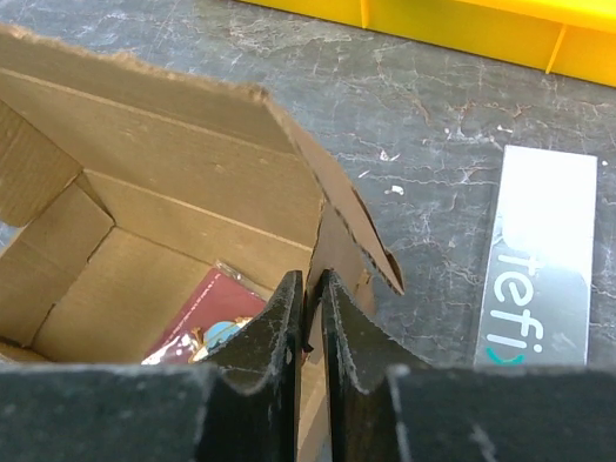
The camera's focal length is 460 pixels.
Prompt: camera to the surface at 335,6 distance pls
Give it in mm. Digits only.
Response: 320

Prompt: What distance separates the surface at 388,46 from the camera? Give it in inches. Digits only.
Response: 12.6

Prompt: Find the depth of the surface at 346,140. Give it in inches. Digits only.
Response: 11.6

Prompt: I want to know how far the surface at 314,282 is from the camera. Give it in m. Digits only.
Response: 0.136

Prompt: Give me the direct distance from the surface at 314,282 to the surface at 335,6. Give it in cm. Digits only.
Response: 25.3

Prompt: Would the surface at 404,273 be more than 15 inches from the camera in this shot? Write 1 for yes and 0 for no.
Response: 0

